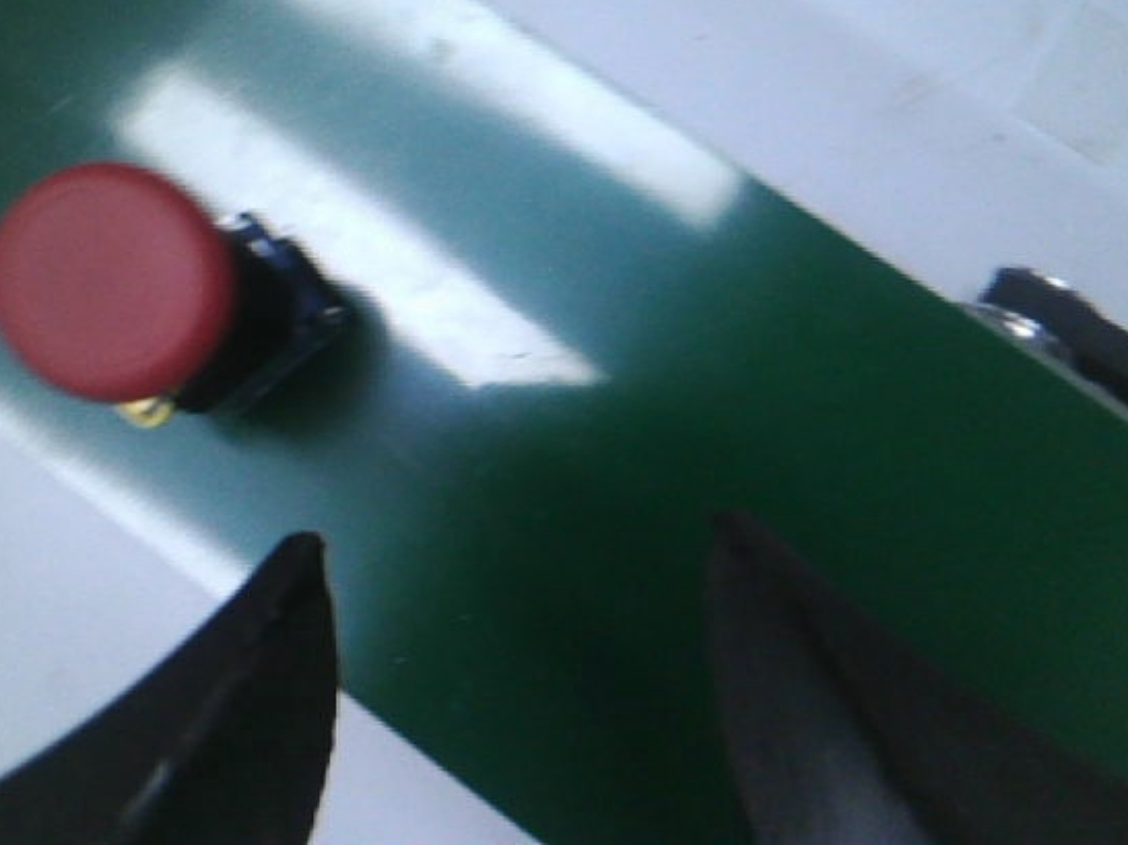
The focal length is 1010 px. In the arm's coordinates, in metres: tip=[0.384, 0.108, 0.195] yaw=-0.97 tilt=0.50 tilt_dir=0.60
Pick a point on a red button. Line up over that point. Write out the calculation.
Red button: pixel (110, 268)
Going straight down, the gripper lands at: (533, 542)
Gap right in the picture ~ -0.052 m
Gap up in the picture ~ 0.041 m
Picture right, in the arm's axes = (cos(yaw), sin(yaw)) = (cos(-0.97), sin(-0.97)) = (0.565, -0.825)
Picture up, in the arm's axes = (-sin(yaw), cos(yaw)) = (0.825, 0.565)
Move = gap right * picture right + gap up * picture up = -0.052 * (0.565, -0.825) + 0.041 * (0.825, 0.565) = (0.004, 0.066) m
Target = tip + move = (0.384, 0.108) + (0.004, 0.066) = (0.388, 0.174) m
Distance to move = sqrt(0.004**2 + 0.066**2) = 0.066 m
Lined up before moving (within 0.02 m)? 0.066 >= 0.02, so no
